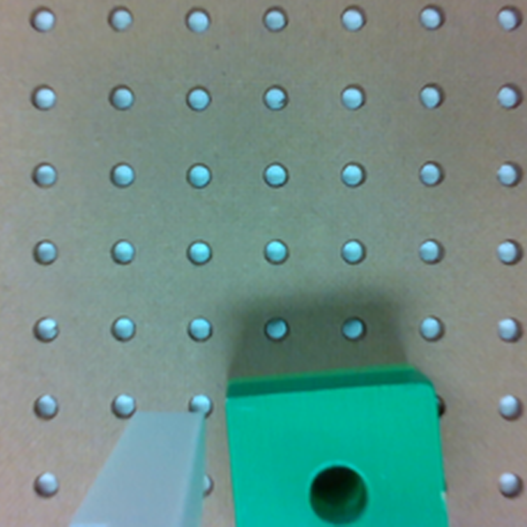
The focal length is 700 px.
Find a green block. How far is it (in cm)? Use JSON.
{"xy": [337, 447], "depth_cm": 19.9}
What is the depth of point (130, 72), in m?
0.231
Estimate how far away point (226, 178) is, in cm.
23.1
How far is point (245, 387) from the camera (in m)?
0.213
